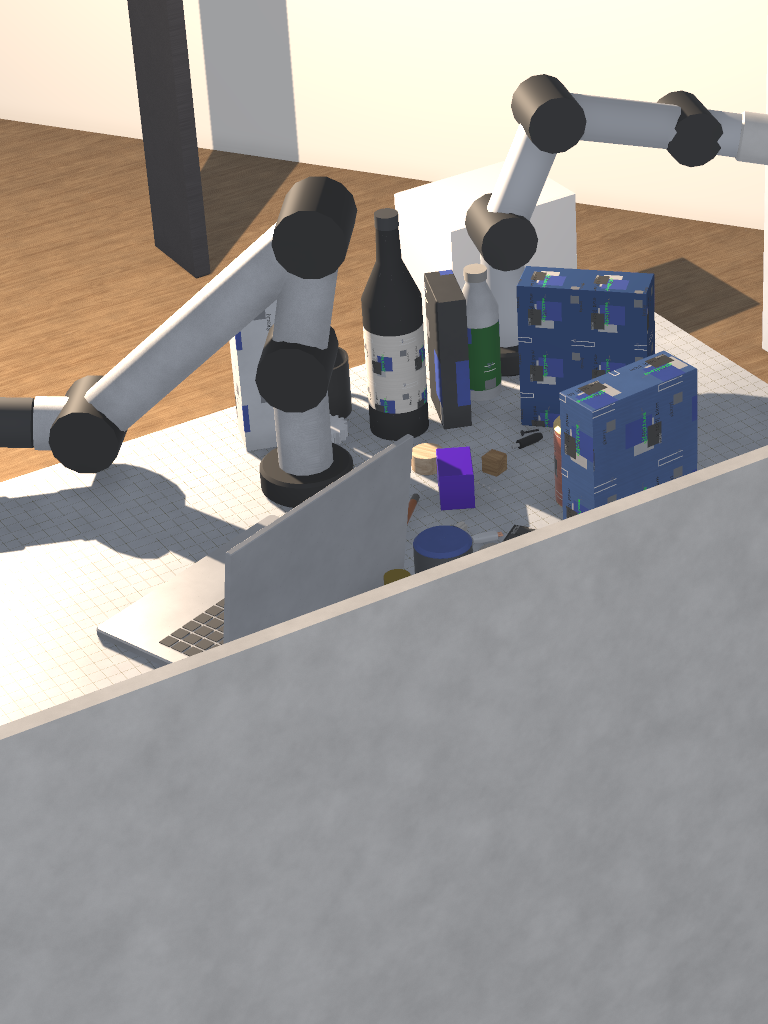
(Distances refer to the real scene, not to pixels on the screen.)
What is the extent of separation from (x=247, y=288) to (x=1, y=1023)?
3.291 ft

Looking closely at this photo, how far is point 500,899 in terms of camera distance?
281.3cm

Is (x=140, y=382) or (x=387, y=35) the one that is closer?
(x=140, y=382)

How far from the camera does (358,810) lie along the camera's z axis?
104.40 inches

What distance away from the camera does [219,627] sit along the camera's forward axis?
305.0cm

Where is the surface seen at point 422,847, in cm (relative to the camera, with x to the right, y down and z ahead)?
(3.9, 34.1, 272.0)

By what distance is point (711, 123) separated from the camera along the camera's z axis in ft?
11.550

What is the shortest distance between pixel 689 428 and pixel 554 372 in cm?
29.2

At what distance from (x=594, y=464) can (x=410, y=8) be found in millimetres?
3131

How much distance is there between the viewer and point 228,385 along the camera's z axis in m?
5.416

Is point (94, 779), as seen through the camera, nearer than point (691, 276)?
Yes

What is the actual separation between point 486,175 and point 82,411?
2.085 metres

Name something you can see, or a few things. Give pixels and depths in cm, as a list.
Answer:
- cube (494, 462): 331.6 cm
- cylinder (425, 458): 332.7 cm

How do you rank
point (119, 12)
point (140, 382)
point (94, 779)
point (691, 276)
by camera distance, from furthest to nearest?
1. point (119, 12)
2. point (691, 276)
3. point (140, 382)
4. point (94, 779)

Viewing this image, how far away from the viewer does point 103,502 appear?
332.8cm

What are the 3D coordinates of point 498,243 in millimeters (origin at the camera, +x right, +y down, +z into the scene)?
(147, -346, 3448)

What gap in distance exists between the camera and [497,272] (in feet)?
11.439

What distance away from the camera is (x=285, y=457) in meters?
3.283
